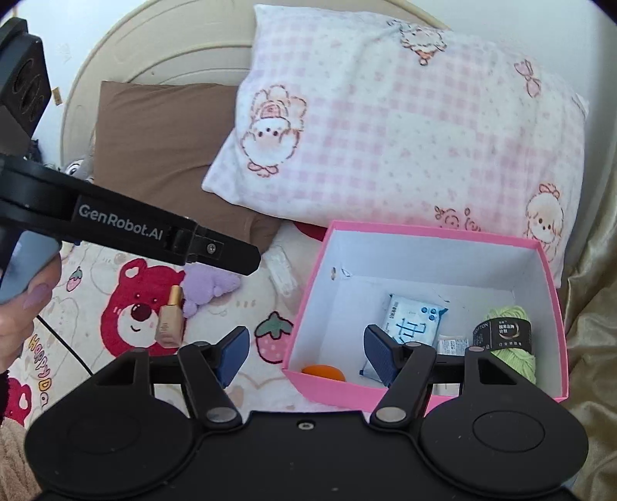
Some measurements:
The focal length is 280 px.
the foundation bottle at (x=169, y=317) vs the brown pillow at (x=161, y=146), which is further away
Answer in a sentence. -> Out of the foundation bottle at (x=169, y=317) and the brown pillow at (x=161, y=146), the one further from the camera is the brown pillow.
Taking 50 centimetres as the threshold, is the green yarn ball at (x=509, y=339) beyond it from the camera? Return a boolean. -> False
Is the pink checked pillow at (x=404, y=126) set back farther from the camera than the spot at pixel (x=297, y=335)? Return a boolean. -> True
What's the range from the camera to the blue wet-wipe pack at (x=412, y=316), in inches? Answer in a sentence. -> Along the camera's viewing axis, the blue wet-wipe pack at (x=412, y=316) is 13.7 inches out.
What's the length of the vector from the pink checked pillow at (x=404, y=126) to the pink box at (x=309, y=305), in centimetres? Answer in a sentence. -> Measured point to point, the pink checked pillow at (x=404, y=126) and the pink box at (x=309, y=305) are 29.6 centimetres apart.
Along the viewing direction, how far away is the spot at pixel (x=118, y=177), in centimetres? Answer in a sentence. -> The distance between the lens and the spot at pixel (x=118, y=177) is 58.5 centimetres.
